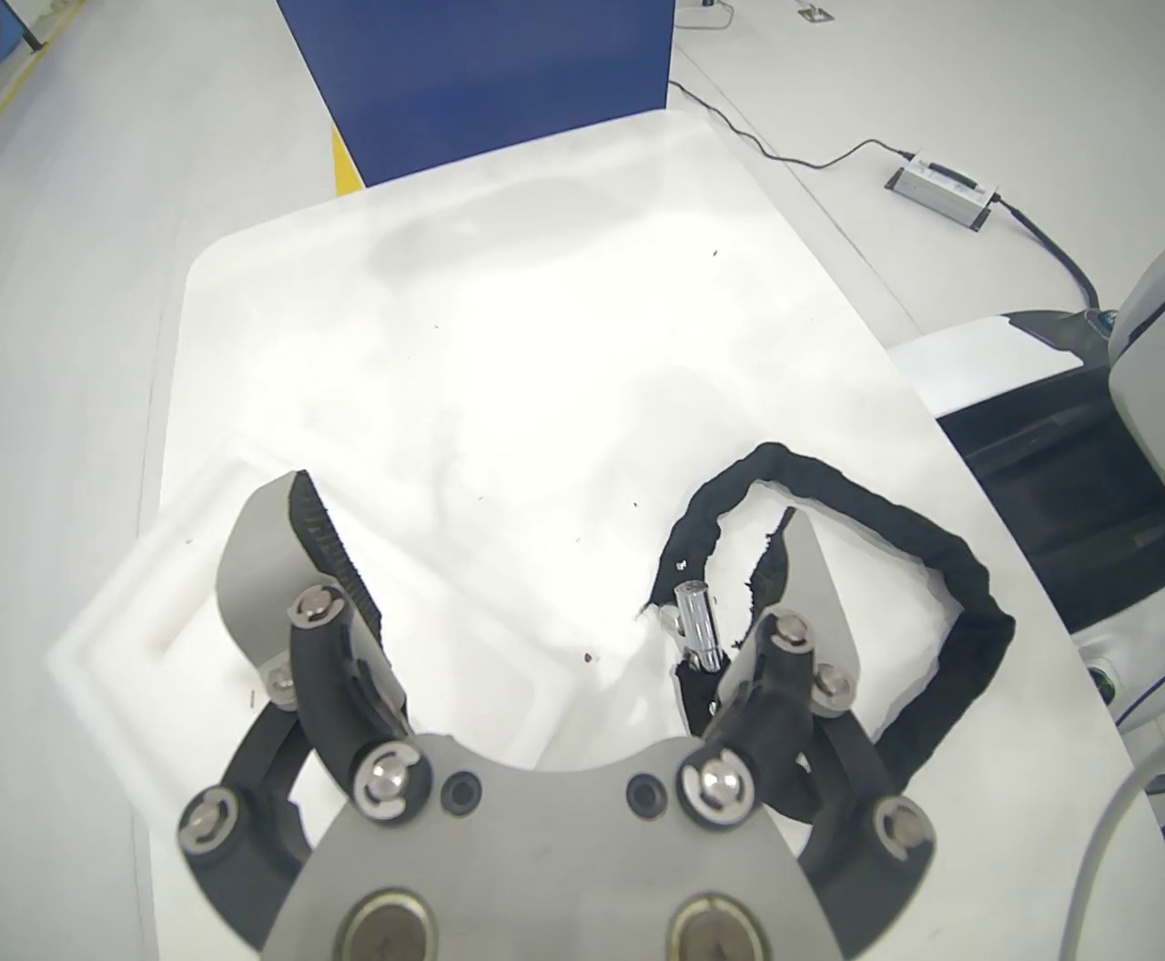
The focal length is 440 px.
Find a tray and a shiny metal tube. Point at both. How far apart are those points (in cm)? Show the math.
Tray: at (135, 627), depth ≈ 27.3 cm
Shiny metal tube: at (697, 623), depth ≈ 24.4 cm
Difference across the image ≈ 36.2 cm
Depth difference = 27.3 - 24.4 = 2.9 cm
Straight-line distance = √(difference across the image² + depth difference²) = √(36.2² + 2.9²) = 36.3 cm
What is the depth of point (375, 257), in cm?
43.2
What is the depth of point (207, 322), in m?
0.419
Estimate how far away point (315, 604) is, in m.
0.086
